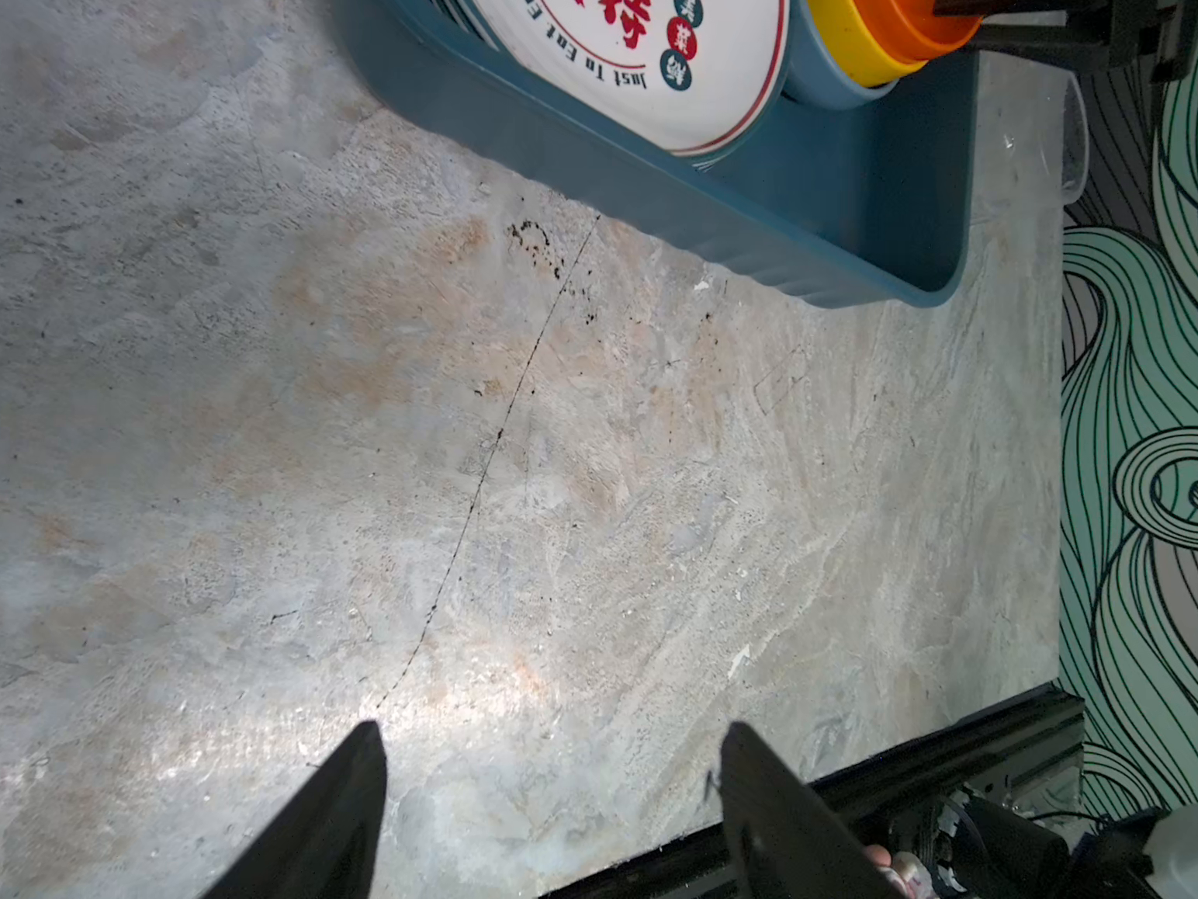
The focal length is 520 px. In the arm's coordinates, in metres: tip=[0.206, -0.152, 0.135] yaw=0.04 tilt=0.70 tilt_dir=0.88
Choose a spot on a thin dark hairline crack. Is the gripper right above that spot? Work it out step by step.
Thin dark hairline crack: at (431, 619)
Going straight down, the gripper lands at: (384, 594)
Offset right in the picture ≈ 0.019 m
Offset up in the picture ≈ -0.012 m
Picture right, in the arm's axes = (cos(yaw), sin(yaw)) = (cos(0.04), sin(0.04)) = (0.999, 0.040)
Picture up, in the arm's axes = (-sin(yaw), cos(yaw)) = (-0.040, 0.999)
Move = offset right × picture right + offset up × picture up = 0.019 × (0.999, 0.040) + (-0.012) × (-0.040, 0.999) = (0.019, -0.011) m
New position = tip + move = (0.206, -0.152) + (0.019, -0.011) = (0.225, -0.163) m
Length of the move = √(0.019² + (-0.011)²) = 0.022 m
Lined up (within 0.02 m)? 0.022 ≥ 0.02, so no
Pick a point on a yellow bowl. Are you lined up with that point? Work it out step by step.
Yellow bowl: at (870, 66)
Going straight down, the gripper lands at: (384, 594)
Offset right in the picture ≈ 0.233 m
Offset up in the picture ≈ 0.244 m
Picture right, in the arm's axes = (cos(yaw), sin(yaw)) = (cos(0.04), sin(0.04)) = (0.999, 0.040)
Picture up, in the arm's axes = (-sin(yaw), cos(yaw)) = (-0.040, 0.999)
Move = offset right × picture right + offset up × picture up = 0.233 × (0.999, 0.040) + 0.244 × (-0.040, 0.999) = (0.223, 0.253) m
New position = tip + move = (0.206, -0.152) + (0.223, 0.253) = (0.429, 0.101) m
Length of the move = √(0.223² + 0.253²) = 0.337 m
Lined up (within 0.02 m)? 0.337 ≥ 0.02, so no
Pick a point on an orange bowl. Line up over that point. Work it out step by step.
Orange bowl: at (891, 17)
Going straight down, the gripper lands at: (384, 594)
Offset right in the picture ≈ 0.216 m
Offset up in the picture ≈ 0.249 m
Picture right, in the arm's axes = (cos(yaw), sin(yaw)) = (cos(0.04), sin(0.04)) = (0.999, 0.040)
Picture up, in the arm's axes = (-sin(yaw), cos(yaw)) = (-0.040, 0.999)
Move = offset right × picture right + offset up × picture up = 0.216 × (0.999, 0.040) + 0.249 × (-0.040, 0.999) = (0.206, 0.257) m
New position = tip + move = (0.206, -0.152) + (0.206, 0.257) = (0.412, 0.105) m
Length of the move = √(0.206² + 0.257²) = 0.329 m
Lined up to begin with (within 0.02 m)? 0.329 ≥ 0.02, so no
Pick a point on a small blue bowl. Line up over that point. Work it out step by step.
Small blue bowl: at (818, 85)
Going straight down, the gripper lands at: (384, 594)
Offset right in the picture ≈ 0.225 m
Offset up in the picture ≈ 0.246 m
Picture right, in the arm's axes = (cos(yaw), sin(yaw)) = (cos(0.04), sin(0.04)) = (0.999, 0.040)
Picture up, in the arm's axes = (-sin(yaw), cos(yaw)) = (-0.040, 0.999)
Move = offset right × picture right + offset up × picture up = 0.225 × (0.999, 0.040) + 0.246 × (-0.040, 0.999) = (0.215, 0.255) m
New position = tip + move = (0.206, -0.152) + (0.215, 0.255) = (0.421, 0.103) m
Length of the move = √(0.215² + 0.255²) = 0.334 m
Lined up to begin with (within 0.02 m)? 0.334 ≥ 0.02, so no
